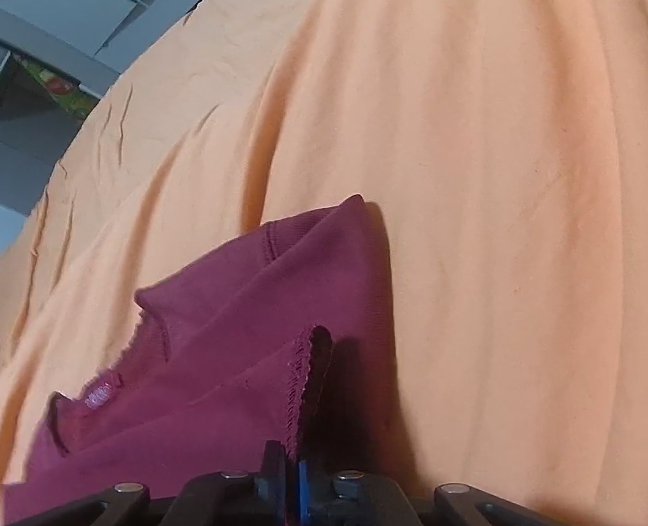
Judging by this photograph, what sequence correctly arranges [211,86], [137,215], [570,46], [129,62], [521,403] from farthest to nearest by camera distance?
[129,62] → [211,86] → [137,215] → [570,46] → [521,403]

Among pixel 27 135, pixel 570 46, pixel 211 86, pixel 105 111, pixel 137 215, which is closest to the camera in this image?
pixel 570 46

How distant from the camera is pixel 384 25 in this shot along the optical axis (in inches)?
9.50

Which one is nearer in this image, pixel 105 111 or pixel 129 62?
pixel 105 111

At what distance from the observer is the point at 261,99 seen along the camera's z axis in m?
0.292

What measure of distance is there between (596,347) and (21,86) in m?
3.375

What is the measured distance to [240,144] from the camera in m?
0.290

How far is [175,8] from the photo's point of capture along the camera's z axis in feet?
6.689

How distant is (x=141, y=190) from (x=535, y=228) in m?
0.316

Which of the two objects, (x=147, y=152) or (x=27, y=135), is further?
(x=27, y=135)

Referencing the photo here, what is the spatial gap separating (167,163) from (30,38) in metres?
2.172

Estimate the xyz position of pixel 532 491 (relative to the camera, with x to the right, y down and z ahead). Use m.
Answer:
(0.064, 0.066, 0.124)

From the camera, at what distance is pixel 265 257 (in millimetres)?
236

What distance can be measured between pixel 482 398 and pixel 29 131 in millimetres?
3175

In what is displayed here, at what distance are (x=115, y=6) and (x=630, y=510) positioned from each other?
8.142 feet

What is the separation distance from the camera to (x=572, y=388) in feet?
0.423

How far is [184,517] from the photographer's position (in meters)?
0.072

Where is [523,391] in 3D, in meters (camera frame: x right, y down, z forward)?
(0.063, 0.038, 0.140)

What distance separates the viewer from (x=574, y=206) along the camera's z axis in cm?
14.7

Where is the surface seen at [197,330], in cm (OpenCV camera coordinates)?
(-6.7, 3.5, 25.1)

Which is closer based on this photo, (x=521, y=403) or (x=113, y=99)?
(x=521, y=403)

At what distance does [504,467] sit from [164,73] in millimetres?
1028

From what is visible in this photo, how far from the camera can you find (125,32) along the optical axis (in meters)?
2.054
